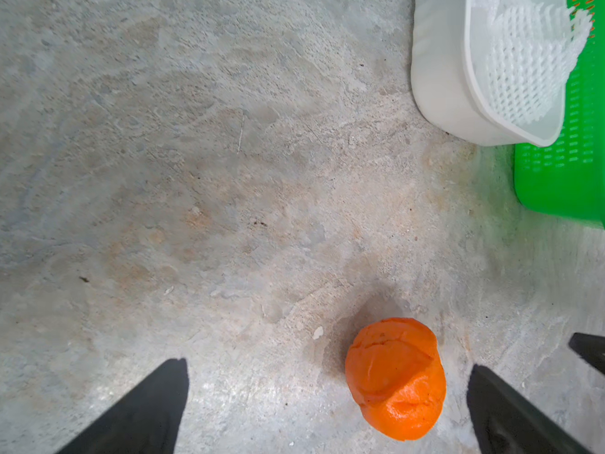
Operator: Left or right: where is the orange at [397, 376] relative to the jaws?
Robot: right
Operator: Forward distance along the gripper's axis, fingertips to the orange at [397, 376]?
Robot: 6 cm
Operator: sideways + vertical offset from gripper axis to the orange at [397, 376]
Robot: 4 cm right, 9 cm down
